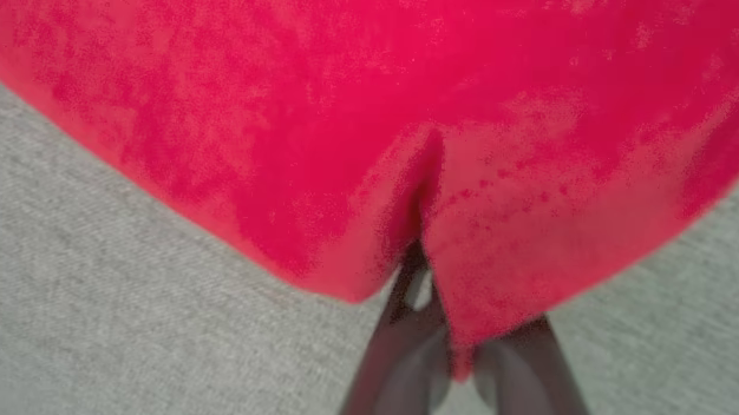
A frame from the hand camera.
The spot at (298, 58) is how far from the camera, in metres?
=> It's roughly 0.103 metres from the lens.
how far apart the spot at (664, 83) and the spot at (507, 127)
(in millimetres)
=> Somewhere around 26 millimetres.
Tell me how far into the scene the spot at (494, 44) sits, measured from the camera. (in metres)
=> Looks like 0.092 metres.
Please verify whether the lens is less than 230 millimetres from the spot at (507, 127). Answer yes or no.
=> Yes
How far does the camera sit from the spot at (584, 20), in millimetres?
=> It's 88 millimetres away.
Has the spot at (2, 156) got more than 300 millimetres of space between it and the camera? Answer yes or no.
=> No
